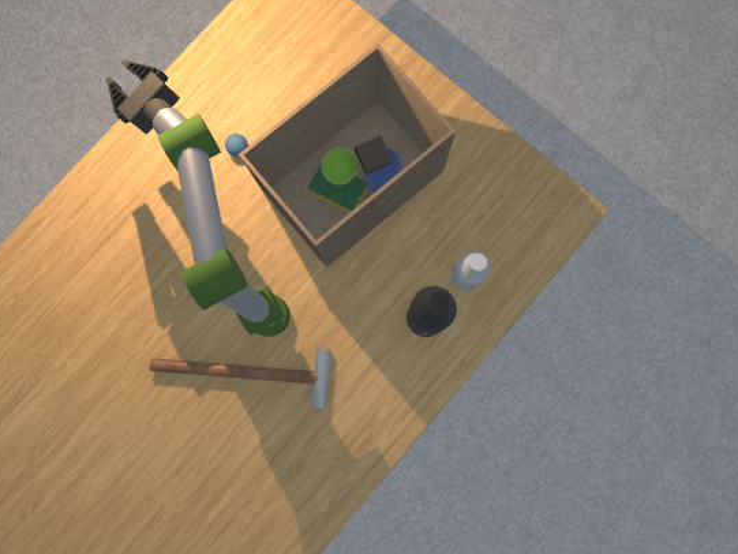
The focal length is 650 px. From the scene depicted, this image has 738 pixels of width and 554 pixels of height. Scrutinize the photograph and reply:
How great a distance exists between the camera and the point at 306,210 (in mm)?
1282

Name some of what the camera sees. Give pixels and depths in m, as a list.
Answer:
- bottle [469, 270]: 1.118 m
- hammer [257, 373]: 1.216 m
- cube [373, 154]: 1.151 m

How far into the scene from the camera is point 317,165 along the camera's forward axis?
1295 mm

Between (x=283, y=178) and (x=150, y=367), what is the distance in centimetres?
44.3

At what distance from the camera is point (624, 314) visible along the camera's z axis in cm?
190.3

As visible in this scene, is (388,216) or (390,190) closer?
(390,190)

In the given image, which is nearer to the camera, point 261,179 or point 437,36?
point 261,179

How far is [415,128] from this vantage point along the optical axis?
48.38 inches

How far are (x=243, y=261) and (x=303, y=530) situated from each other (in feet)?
1.712

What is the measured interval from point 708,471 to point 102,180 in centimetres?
176.5

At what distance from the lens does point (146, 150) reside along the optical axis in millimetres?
1308

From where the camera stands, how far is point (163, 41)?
6.719 feet

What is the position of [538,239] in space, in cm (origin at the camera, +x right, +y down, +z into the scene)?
(33.2, -7.4, 126.9)

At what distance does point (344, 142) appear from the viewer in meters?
1.301

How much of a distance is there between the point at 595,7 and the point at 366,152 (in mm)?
1302

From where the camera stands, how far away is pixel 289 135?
3.748 ft

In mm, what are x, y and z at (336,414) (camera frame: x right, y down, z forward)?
(-62, 261, 1228)
